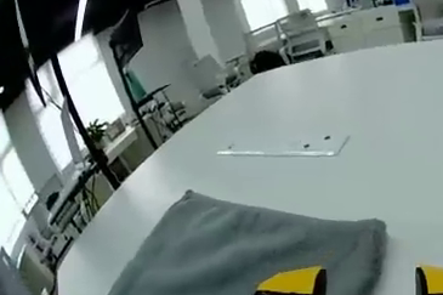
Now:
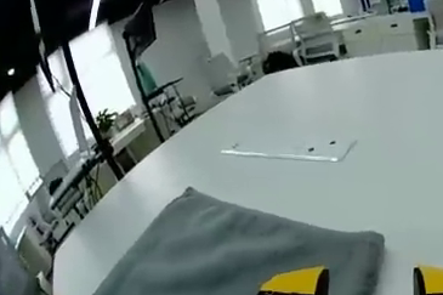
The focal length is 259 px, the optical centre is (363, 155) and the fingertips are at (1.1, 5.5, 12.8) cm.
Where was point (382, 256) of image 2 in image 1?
[384, 245]
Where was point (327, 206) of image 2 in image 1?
[328, 200]
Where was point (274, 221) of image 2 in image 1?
[277, 217]
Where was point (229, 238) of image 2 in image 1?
[234, 237]
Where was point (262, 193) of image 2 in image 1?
[264, 191]
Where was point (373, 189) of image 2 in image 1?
[372, 181]
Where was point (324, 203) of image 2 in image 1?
[325, 196]
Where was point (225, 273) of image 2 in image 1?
[230, 273]
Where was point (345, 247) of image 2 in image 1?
[349, 237]
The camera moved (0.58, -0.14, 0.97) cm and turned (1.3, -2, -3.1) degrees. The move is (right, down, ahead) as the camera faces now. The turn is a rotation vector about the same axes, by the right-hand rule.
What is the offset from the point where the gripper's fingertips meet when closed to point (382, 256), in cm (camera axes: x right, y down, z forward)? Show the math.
Match in image 1: (384, 245)
Lens distortion: small
Without the rotation = (384, 245) rotated by (-1.3, 2, 3.1) degrees = (388, 253)
Disparity in x = 388 - 382 = 6 px, too small to triangulate
Depth ≈ 20.3 cm
Right of the camera ≈ 1.6 cm
Down from the camera ≈ 8.4 cm
From the fingertips = (right, down, depth) - fingertips = (1.6, 8.4, 20.3) - (1.1, 5.5, 12.8) = (0.5, 2.9, 7.5) cm
Would the fingertips close on that exact spot? no
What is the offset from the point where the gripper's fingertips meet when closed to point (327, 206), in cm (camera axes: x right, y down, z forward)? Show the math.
Match in image 1: (328, 200)
Lens distortion: small
Without the rotation = (328, 200) rotated by (-1.3, 2, 3.1) degrees = (335, 204)
Disparity in x = 335 - 327 = 8 px, too small to triangulate
Depth ≈ 27.1 cm
Right of the camera ≈ -3.8 cm
Down from the camera ≈ 5.5 cm
From the fingertips = (right, down, depth) - fingertips = (-3.8, 5.5, 27.1) - (1.1, 5.5, 12.8) = (-4.9, 0.0, 14.3) cm
Would the fingertips close on that exact spot? no
